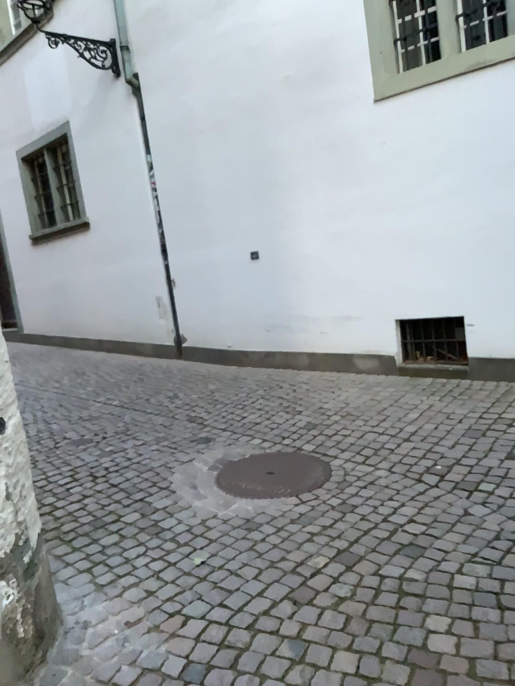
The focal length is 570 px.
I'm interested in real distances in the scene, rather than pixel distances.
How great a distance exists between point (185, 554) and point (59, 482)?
1.34 meters

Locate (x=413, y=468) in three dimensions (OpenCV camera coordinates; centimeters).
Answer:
(92, 78, 335)

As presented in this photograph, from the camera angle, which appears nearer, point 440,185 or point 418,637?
point 418,637

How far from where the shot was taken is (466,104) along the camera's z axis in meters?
4.33

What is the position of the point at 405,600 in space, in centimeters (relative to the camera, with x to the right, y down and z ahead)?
(56, 100, 217)

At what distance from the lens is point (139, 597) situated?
2361 mm

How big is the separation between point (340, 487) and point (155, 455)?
1409mm

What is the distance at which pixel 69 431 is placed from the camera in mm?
4719

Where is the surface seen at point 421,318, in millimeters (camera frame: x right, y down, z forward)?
(1401, -141, 4871)

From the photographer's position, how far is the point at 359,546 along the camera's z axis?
258 cm

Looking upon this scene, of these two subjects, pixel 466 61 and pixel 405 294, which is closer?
pixel 466 61

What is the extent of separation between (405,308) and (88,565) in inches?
133

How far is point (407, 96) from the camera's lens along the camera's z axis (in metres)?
4.60

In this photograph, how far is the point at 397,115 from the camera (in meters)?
4.70

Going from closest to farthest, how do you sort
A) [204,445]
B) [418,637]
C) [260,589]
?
[418,637] → [260,589] → [204,445]

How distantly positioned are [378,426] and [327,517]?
1331 millimetres

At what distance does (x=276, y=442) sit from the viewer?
4.09m

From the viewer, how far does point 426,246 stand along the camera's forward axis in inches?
187

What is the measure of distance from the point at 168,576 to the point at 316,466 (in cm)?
136

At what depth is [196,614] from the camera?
2221 millimetres

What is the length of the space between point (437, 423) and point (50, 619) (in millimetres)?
2766

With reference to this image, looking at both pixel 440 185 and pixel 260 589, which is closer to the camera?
pixel 260 589

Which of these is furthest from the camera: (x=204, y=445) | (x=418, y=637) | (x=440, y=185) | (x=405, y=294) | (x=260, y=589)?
(x=405, y=294)
